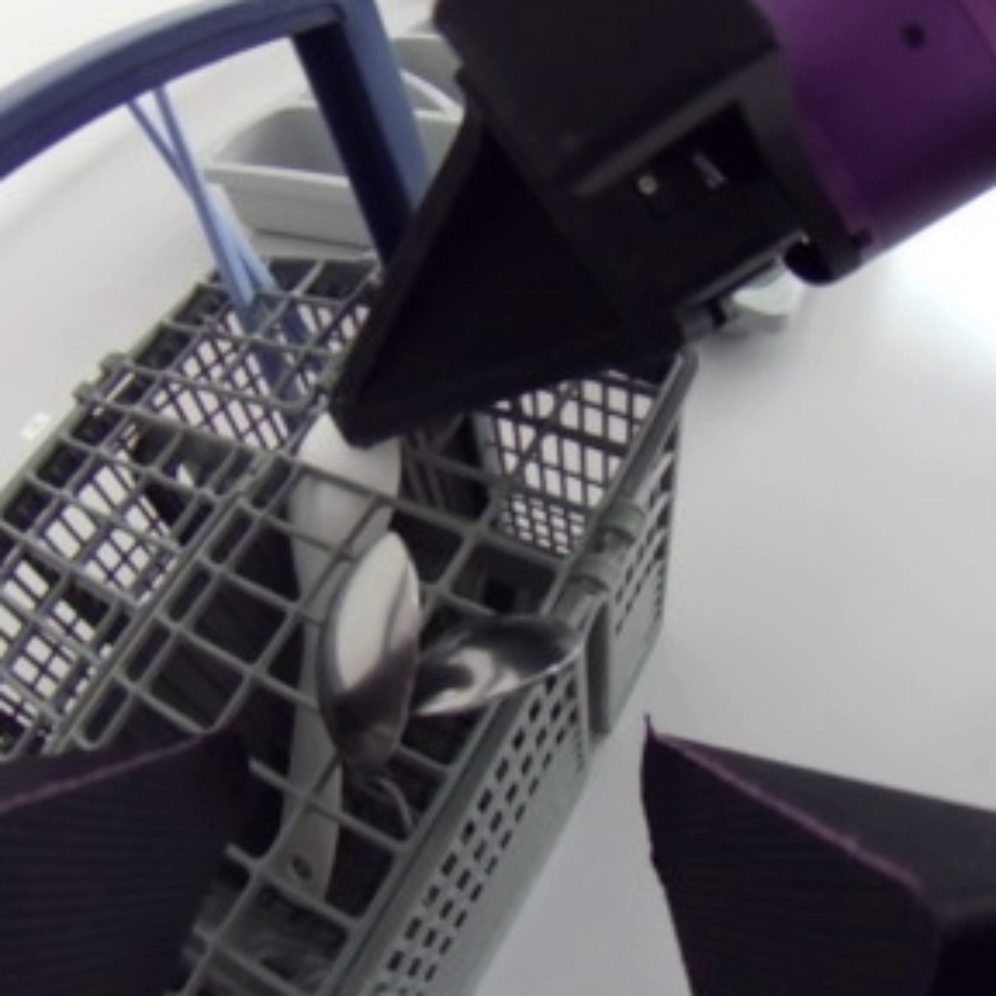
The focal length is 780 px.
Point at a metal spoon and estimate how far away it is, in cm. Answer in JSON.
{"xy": [506, 651], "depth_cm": 13.2}
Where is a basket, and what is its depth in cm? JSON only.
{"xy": [178, 593], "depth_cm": 15.2}
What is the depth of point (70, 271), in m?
0.484
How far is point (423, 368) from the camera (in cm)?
13.5
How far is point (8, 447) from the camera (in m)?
0.379
